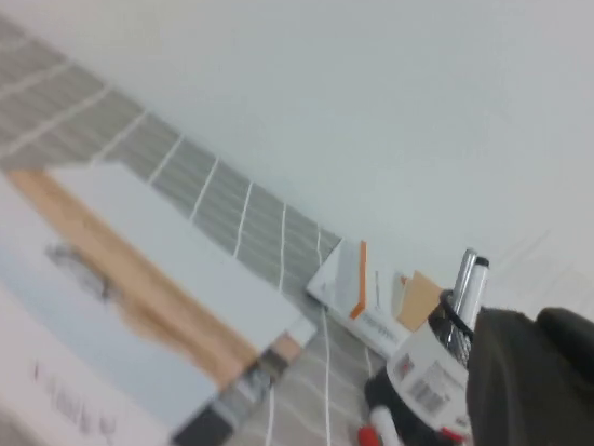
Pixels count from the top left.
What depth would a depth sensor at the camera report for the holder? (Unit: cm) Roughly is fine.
48
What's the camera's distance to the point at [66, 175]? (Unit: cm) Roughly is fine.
51
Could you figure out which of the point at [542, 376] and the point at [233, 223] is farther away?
point at [233, 223]
